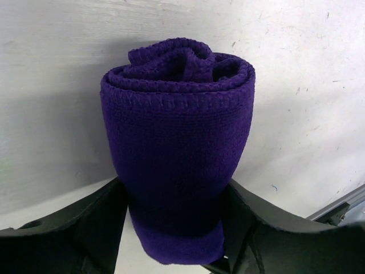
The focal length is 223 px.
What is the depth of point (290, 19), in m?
0.166
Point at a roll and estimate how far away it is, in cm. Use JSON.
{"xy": [176, 143], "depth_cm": 8.6}
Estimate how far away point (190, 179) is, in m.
0.097
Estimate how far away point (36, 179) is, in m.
0.128
